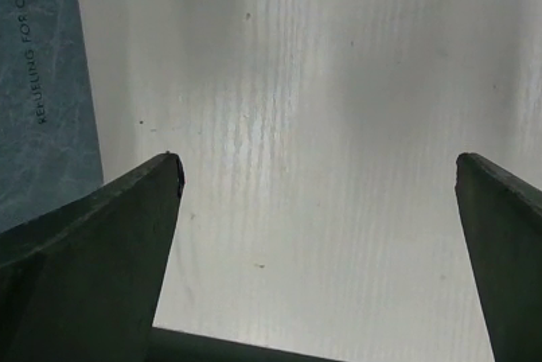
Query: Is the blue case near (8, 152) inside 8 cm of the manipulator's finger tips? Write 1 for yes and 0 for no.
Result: 0
